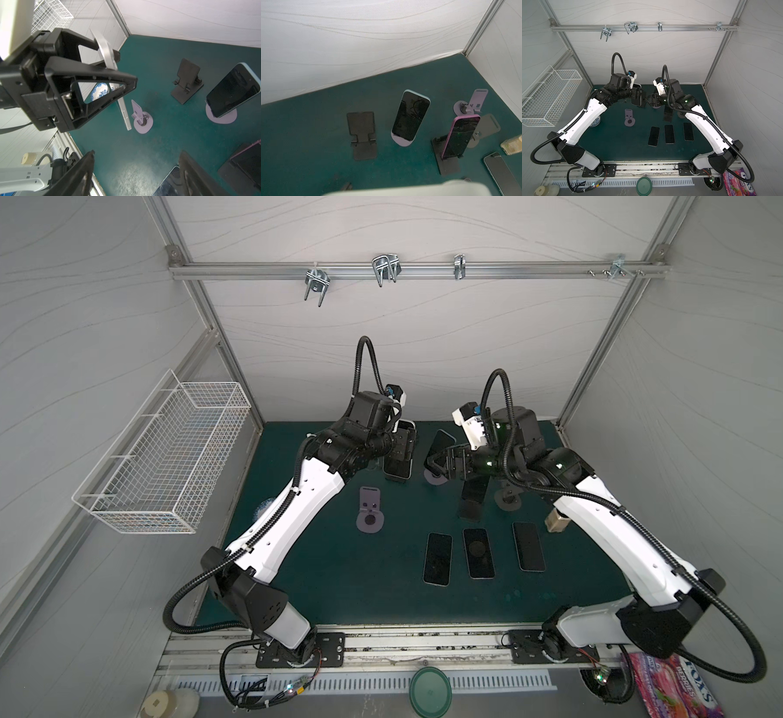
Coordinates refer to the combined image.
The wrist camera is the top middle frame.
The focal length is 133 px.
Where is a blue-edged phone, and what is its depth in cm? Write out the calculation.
Location: (410, 115)
Edge pixels: (396, 114), (420, 123)
Size in the image = √((420 − 396)² + (123 − 114)²) = 26 px
Real size ≈ 7.0 cm
Distance = focal length × real size / size in the image = 133 × 7.0 / 26 = 35.8 cm
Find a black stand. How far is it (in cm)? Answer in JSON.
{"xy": [361, 134], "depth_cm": 37.2}
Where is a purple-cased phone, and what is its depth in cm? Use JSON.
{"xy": [458, 136], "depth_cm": 34.8}
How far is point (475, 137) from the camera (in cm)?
43.4
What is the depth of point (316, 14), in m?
0.326
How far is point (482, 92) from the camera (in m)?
0.456
